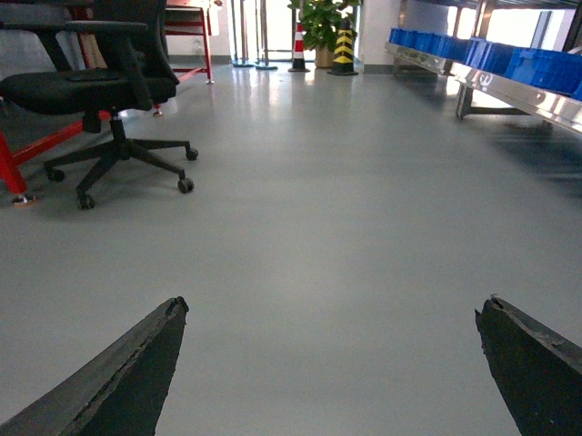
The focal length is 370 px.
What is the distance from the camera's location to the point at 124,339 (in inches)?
3.24

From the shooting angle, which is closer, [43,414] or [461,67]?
[43,414]

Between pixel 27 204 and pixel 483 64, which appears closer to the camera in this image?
pixel 27 204

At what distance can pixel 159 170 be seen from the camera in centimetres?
170.3

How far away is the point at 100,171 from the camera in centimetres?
142.1

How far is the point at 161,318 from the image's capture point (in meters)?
0.089

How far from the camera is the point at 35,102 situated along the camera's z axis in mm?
1143

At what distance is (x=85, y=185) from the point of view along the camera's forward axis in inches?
53.19

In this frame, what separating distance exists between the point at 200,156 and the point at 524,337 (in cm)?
188.4

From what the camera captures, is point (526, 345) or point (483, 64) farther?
point (483, 64)

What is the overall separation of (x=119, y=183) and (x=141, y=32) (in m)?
0.647

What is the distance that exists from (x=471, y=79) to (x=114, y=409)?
7.852ft

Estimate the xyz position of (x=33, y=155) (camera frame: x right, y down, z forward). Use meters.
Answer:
(-1.129, -0.301, 1.555)

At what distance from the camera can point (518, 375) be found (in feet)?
0.272

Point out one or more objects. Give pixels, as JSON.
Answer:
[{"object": "plant", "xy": [318, 18]}]

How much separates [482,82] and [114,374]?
7.479ft

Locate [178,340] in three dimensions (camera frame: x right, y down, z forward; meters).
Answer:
(-0.032, 0.031, 0.099)

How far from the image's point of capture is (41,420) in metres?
0.062
